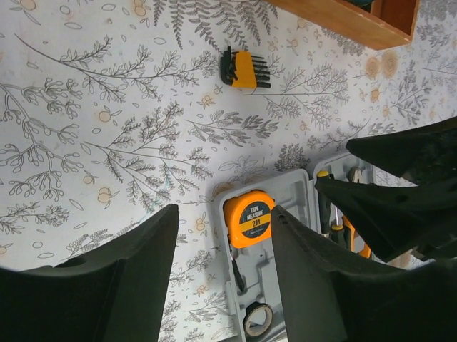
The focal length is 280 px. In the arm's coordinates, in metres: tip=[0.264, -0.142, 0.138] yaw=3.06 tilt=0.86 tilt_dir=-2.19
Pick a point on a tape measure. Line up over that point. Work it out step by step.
Tape measure: pixel (246, 211)
Where the gripper would land: (154, 174)
Gap right in the picture ≈ 0.084 m
Gap up in the picture ≈ -0.041 m
Picture right, in the arm's axes = (cos(yaw), sin(yaw)) = (cos(3.06), sin(3.06)) = (-0.997, 0.082)
Picture up, in the arm's axes = (-sin(yaw), cos(yaw)) = (-0.082, -0.997)
Move = gap right × picture right + gap up × picture up = 0.084 × (-0.997, 0.082) + (-0.041) × (-0.082, -0.997) = (-0.080, 0.048) m
Target = tip + move = (0.264, -0.142) + (-0.080, 0.048) = (0.184, -0.094) m
Length of the move = √((-0.080)² + 0.048²) = 0.093 m
Lined up to begin with (within 0.02 m)? 0.093 ≥ 0.02, so no
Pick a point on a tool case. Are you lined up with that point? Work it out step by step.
Tool case: pixel (293, 192)
Where the gripper would land: (154, 174)
Gap right in the picture ≈ 0.157 m
Gap up in the picture ≈ -0.031 m
Picture right, in the arm's axes = (cos(yaw), sin(yaw)) = (cos(3.06), sin(3.06)) = (-0.997, 0.082)
Picture up, in the arm's axes = (-sin(yaw), cos(yaw)) = (-0.082, -0.997)
Move = gap right × picture right + gap up × picture up = 0.157 × (-0.997, 0.082) + (-0.031) × (-0.082, -0.997) = (-0.154, 0.044) m
Target = tip + move = (0.264, -0.142) + (-0.154, 0.044) = (0.110, -0.098) m
Length of the move = √((-0.154)² + 0.044²) = 0.160 m
Lined up (within 0.02 m)? 0.160 ≥ 0.02, so no
